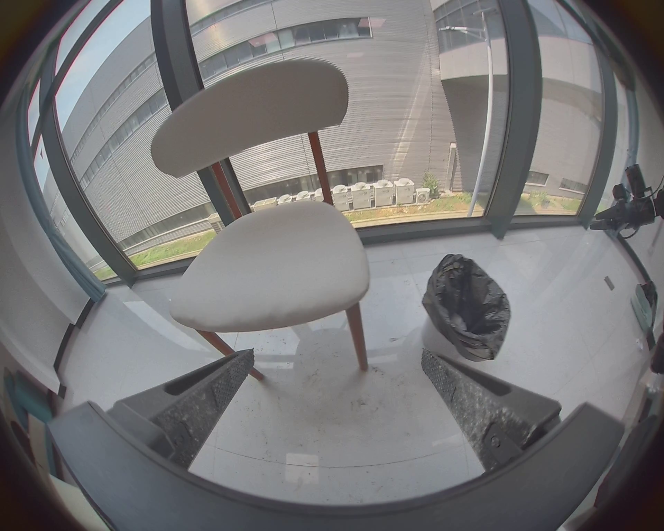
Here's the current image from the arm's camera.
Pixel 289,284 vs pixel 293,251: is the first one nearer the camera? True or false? true
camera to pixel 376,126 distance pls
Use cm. approx. 63.5 cm
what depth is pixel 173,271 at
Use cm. approx. 105.7 cm
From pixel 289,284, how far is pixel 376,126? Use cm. approx. 76.5 cm
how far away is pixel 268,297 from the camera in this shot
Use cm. approx. 25.8 cm
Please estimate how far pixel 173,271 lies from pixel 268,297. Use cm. approx. 133.4 cm
